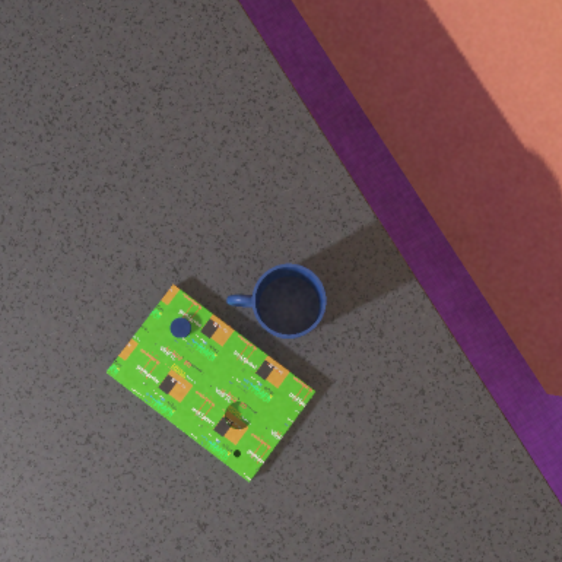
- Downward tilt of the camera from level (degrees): 85°
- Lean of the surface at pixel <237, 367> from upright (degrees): 90°
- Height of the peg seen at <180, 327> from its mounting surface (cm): 0.9 cm
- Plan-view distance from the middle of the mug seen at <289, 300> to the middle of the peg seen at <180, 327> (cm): 12.1 cm
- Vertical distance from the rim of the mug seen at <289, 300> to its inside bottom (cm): 8.9 cm
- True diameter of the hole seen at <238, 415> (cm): 3.0 cm
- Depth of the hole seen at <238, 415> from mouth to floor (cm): 1.2 cm
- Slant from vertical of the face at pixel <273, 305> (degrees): 90°
